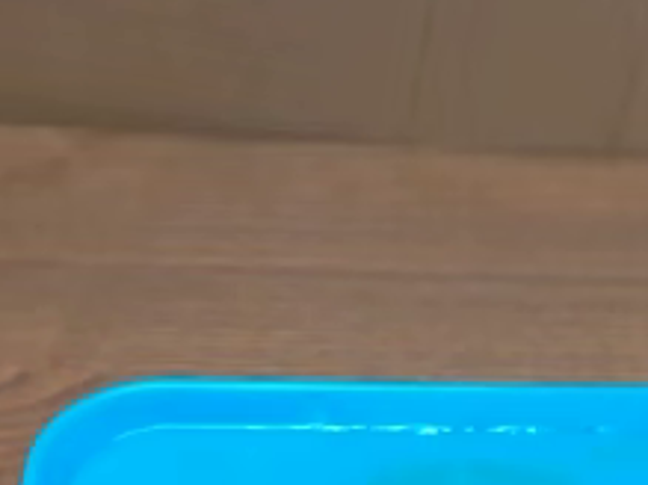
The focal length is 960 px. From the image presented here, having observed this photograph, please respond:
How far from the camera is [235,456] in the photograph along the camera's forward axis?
0.350m

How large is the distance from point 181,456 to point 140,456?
1.5 centimetres

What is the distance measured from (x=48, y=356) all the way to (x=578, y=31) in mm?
388

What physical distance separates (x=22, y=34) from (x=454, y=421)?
360 millimetres

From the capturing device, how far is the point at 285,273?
0.476m

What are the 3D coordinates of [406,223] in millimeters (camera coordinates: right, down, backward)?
(46, -10, -539)

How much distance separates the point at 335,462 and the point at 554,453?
0.086 m

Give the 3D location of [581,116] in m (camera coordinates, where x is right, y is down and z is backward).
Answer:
(0.170, -0.083, -0.638)

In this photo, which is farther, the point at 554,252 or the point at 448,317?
the point at 554,252

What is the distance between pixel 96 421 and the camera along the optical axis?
34.5cm

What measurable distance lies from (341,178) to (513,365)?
0.192m

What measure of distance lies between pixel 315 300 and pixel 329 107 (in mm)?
196

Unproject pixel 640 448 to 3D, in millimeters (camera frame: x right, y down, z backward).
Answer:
(126, 82, -378)

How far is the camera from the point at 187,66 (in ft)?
1.948

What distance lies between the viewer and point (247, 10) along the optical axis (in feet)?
1.896

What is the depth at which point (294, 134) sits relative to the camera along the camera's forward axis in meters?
0.625

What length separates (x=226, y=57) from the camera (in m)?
0.592

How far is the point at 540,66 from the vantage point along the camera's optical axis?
0.617 metres

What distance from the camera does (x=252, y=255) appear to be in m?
0.488
